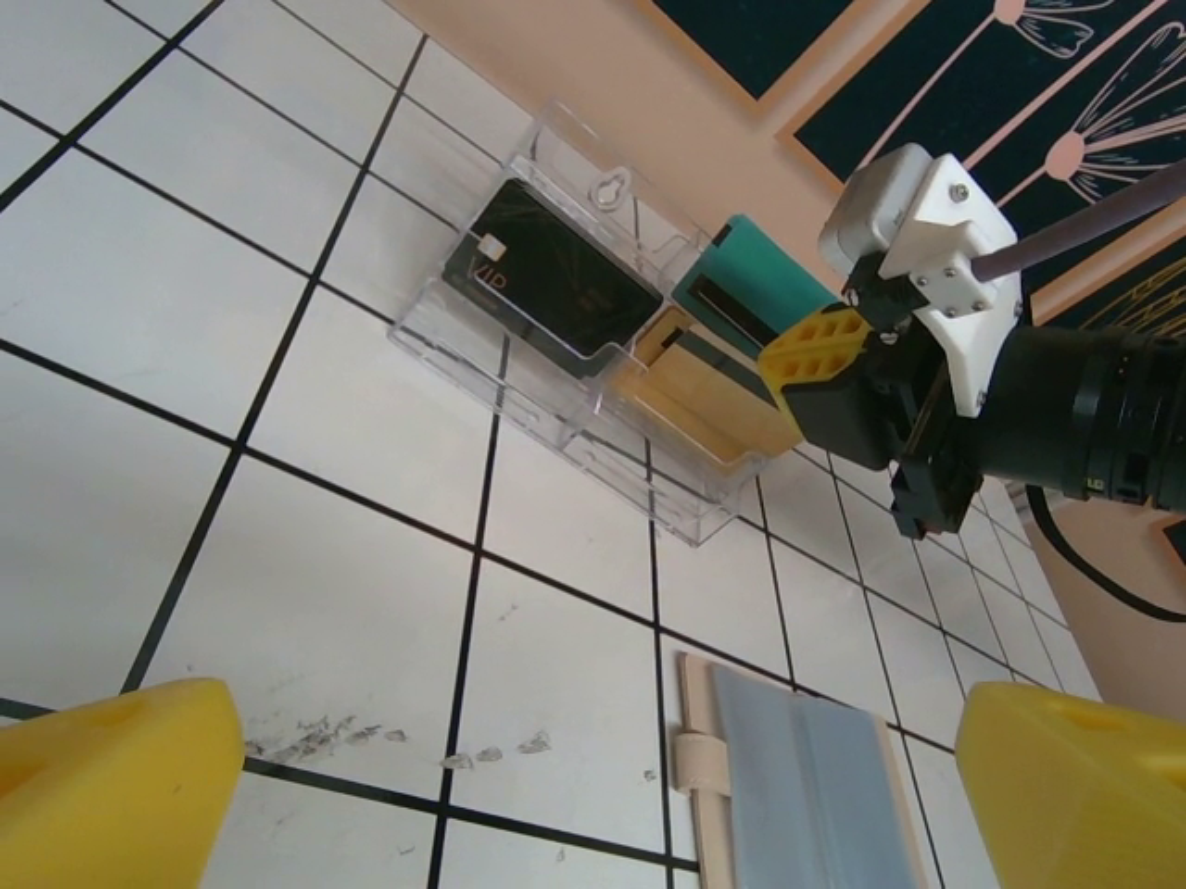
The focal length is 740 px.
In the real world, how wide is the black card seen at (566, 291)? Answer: 5.6 centimeters.
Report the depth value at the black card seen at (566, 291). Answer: 34.6 centimeters.
